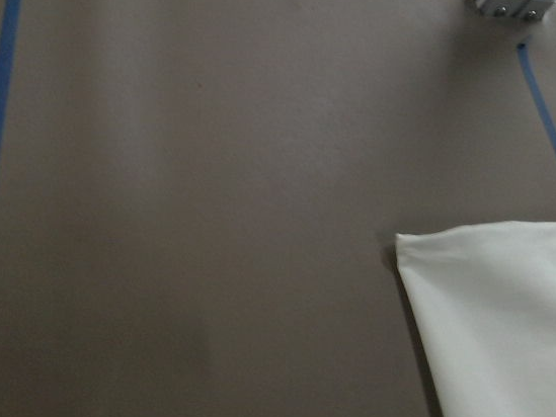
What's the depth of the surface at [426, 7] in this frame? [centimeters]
That's 41.1 centimeters.

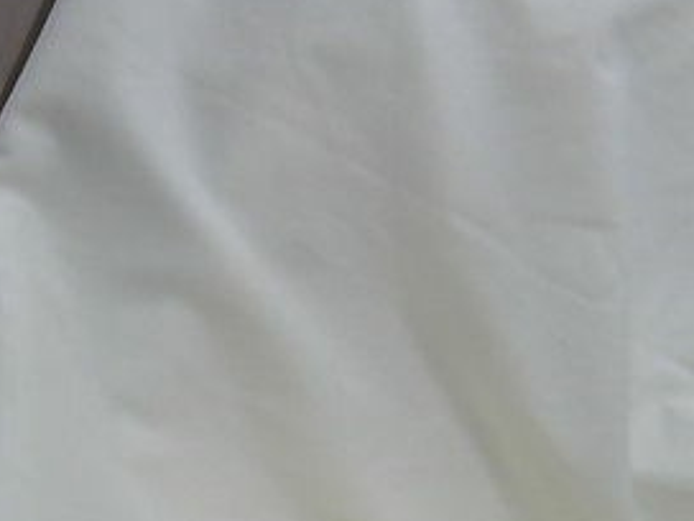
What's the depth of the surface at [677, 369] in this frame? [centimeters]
That's 43.2 centimeters.

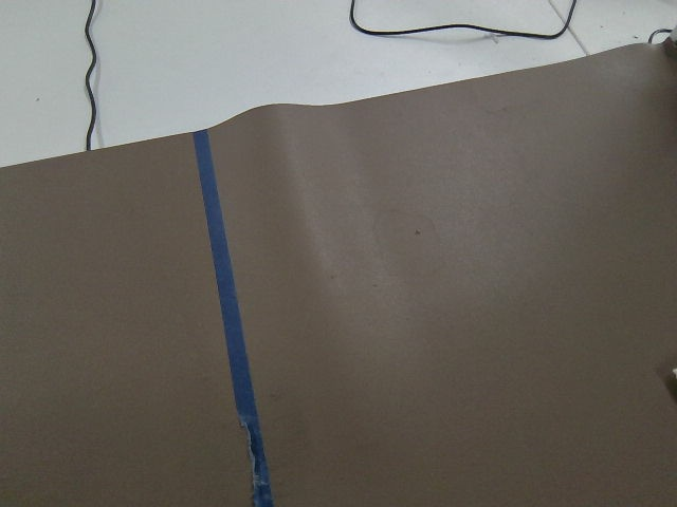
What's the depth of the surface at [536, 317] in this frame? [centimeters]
That's 28.3 centimeters.

